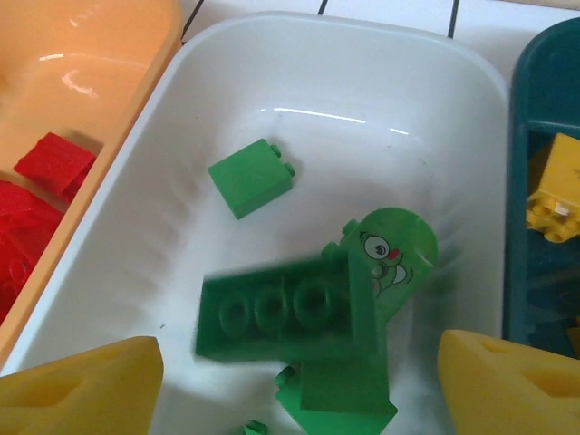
Operator: So is the long green toy brick located at <272, 312> closer to the fingertips, or the white plastic tray located at <435, 136>?
Robot: The long green toy brick
